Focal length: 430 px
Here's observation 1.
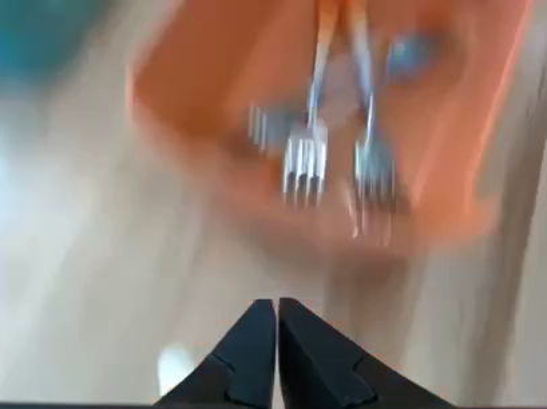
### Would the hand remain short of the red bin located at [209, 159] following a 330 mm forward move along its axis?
no

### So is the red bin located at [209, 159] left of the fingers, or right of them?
left

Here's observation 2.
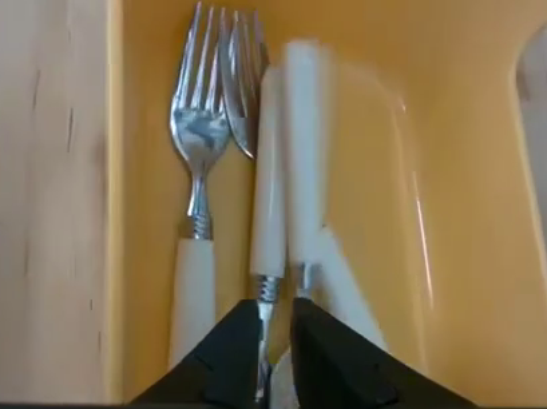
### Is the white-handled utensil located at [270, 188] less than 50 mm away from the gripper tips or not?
no

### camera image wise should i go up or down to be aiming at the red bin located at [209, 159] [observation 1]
up

